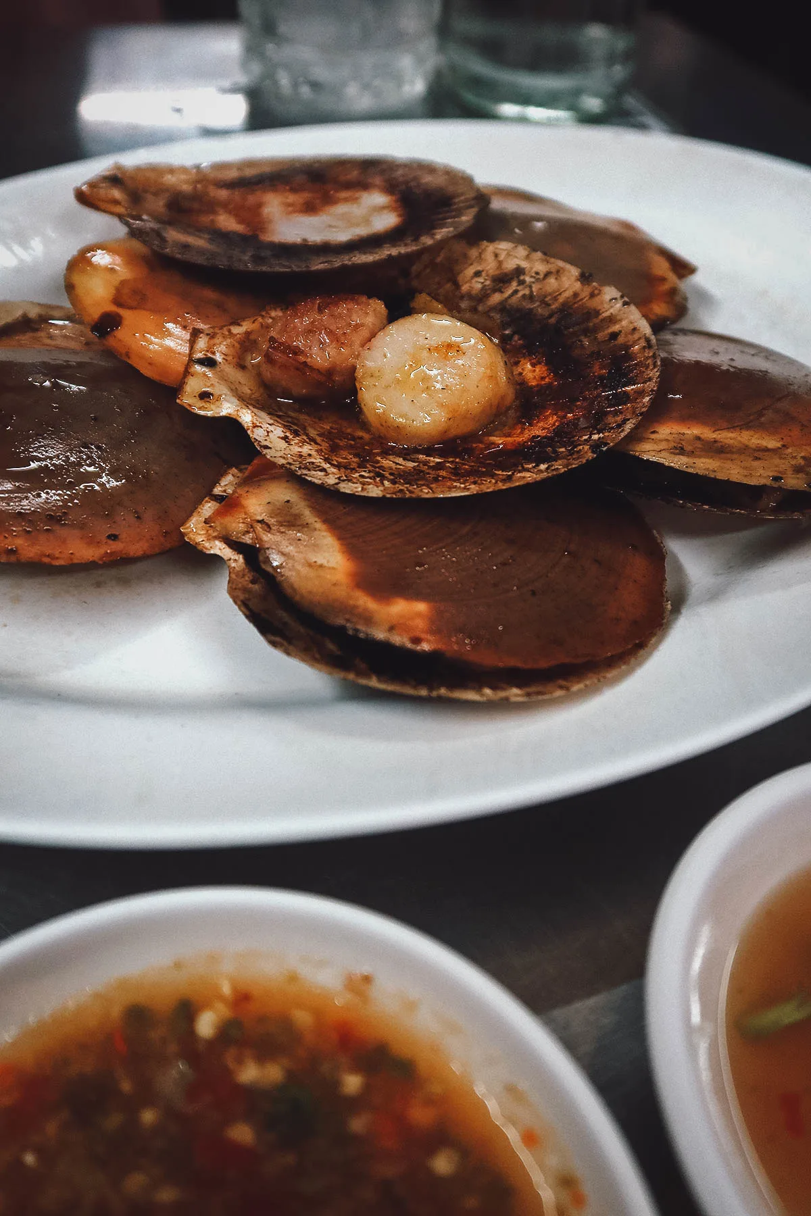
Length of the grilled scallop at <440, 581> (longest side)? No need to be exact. Roughly 0.09 metres.
